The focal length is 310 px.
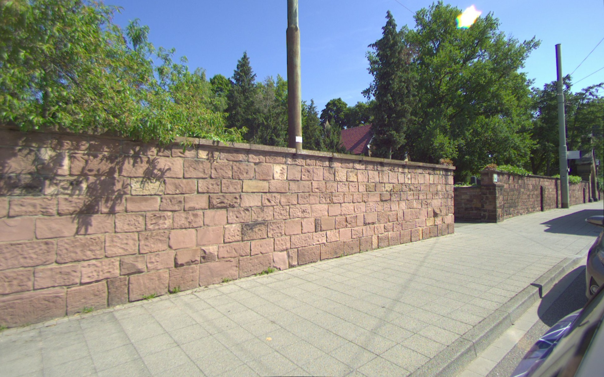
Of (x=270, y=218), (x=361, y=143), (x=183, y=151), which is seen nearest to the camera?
(x=183, y=151)

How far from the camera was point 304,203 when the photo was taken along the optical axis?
545cm

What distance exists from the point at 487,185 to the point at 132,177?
13.3 m

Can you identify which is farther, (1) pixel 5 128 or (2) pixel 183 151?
(2) pixel 183 151

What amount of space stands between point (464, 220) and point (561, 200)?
12.5m

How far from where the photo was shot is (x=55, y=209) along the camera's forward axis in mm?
3218

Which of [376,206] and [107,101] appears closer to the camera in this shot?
[107,101]

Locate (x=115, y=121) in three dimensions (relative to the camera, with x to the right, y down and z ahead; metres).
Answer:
(-2.00, -0.67, 3.42)

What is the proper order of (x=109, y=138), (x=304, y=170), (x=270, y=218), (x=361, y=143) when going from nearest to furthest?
(x=109, y=138) < (x=270, y=218) < (x=304, y=170) < (x=361, y=143)

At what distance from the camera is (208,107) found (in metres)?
6.48

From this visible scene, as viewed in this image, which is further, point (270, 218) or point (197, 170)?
point (270, 218)

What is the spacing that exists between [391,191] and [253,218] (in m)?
3.77

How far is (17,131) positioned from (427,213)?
8.16m

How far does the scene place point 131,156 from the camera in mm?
3692

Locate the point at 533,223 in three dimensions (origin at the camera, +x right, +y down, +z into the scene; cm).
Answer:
(908, 142, 1204)

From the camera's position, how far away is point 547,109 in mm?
31750

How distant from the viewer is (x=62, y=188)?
326 centimetres

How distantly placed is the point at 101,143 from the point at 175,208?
109 centimetres

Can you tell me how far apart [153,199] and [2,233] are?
1.38m

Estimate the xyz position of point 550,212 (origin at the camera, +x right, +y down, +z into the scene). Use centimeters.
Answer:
(1308, 136, 1614)

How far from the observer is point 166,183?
13.0 feet

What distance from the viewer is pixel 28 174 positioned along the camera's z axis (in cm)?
308

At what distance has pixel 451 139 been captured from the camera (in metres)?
26.1
